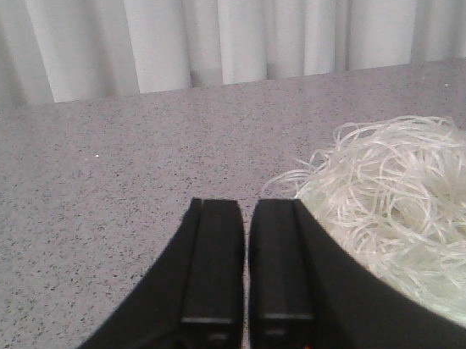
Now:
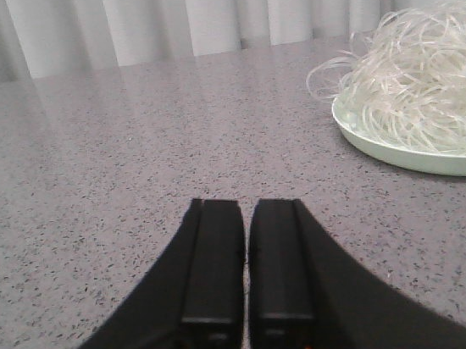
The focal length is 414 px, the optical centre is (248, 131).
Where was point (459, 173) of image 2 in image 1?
hidden
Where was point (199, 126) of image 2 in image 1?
[144, 222]
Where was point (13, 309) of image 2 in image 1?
out of view
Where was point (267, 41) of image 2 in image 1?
[219, 75]
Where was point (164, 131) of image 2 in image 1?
[104, 228]
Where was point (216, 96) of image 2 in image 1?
[163, 169]
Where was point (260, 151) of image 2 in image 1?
hidden
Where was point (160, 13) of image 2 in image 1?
[102, 42]
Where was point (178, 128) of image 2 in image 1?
[120, 223]
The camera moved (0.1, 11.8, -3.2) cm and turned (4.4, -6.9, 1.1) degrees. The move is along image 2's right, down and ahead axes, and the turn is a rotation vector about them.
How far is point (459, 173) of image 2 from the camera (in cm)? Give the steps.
Same point in image 1: hidden, so can't triangulate
Estimated depth ≈ 26.5 cm
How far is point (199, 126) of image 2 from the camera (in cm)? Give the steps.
Same point in image 1: (144, 222)
Lens distortion: small
Without the rotation = (144, 222) rotated by (-4.4, 6.9, -1.1) degrees = (196, 255)
Parallax in y = 255 − 126 = 129 px
Pixels from centre = 255 − 131 = 124 px
Depth = (focal length × move down − pixels from centre × move ahead) ÷ parallax = (414 × 11.8 − 124 × (-3.2)) ÷ 129 = (4885.2 − (-396.8)) ÷ 129 = 5282 ÷ 129 = 40.9 cm
